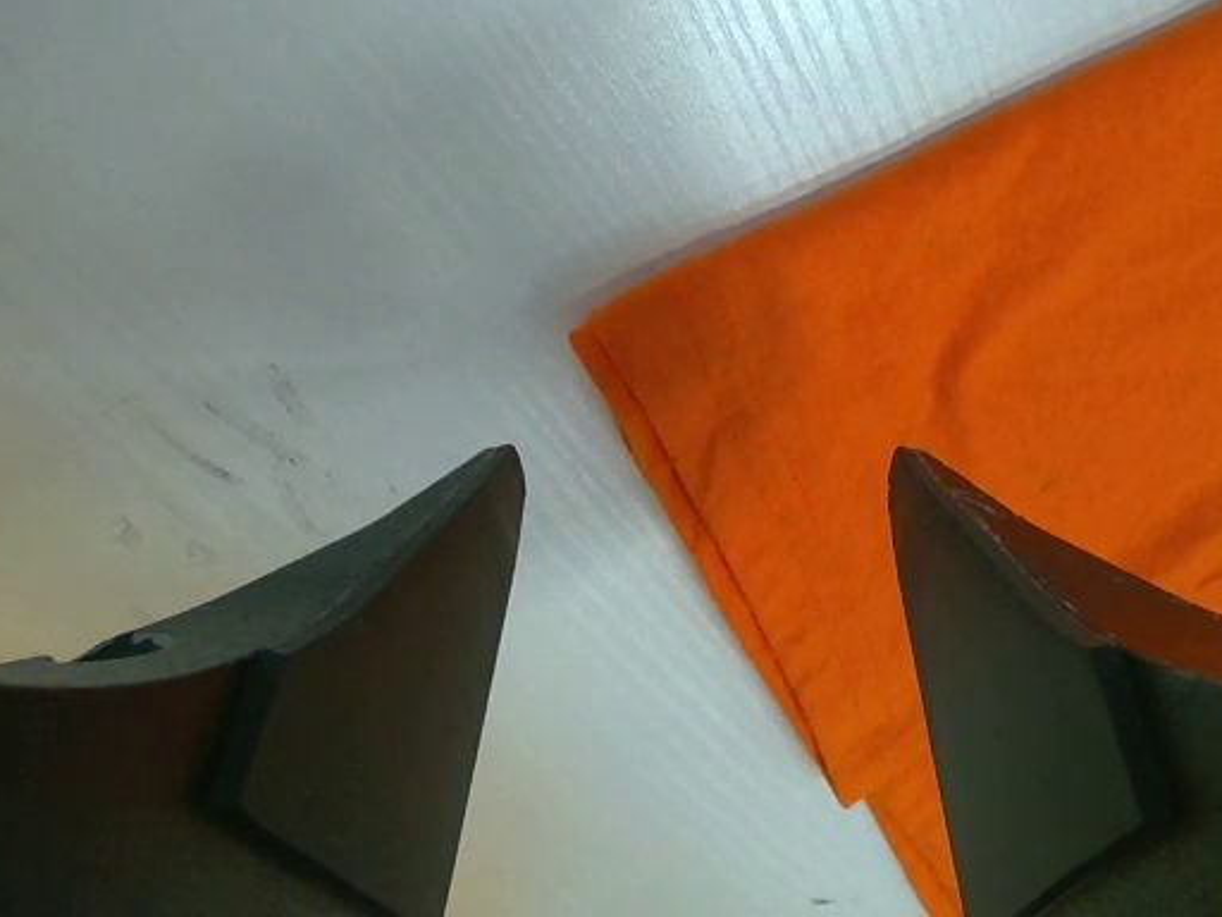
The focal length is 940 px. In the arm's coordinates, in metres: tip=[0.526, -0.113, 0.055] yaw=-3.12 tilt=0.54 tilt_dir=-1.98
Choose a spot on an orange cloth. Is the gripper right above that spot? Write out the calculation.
Orange cloth: pixel (1161, 302)
Spot straight below the gripper: (663, 386)
Offset right in the image ~ 0.104 m
Offset up in the image ~ 0.009 m
Image right, in the arm's axes = (cos(yaw), sin(yaw)) = (cos(-3.12), sin(-3.12)) = (-1.000, -0.022)
Image up, in the arm's axes = (-sin(yaw), cos(yaw)) = (0.022, -1.000)
Move = offset right * image right + offset up * image up = 0.104 * (-1.000, -0.022) + 0.009 * (0.022, -1.000) = (-0.104, -0.011) m
Target = tip + move = (0.526, -0.113) + (-0.104, -0.011) = (0.422, -0.124) m
Length of the move = sqrt((-0.104)**2 + (-0.011)**2) = 0.105 m
Lined up (within 0.02 m)? 0.105 >= 0.02, so no
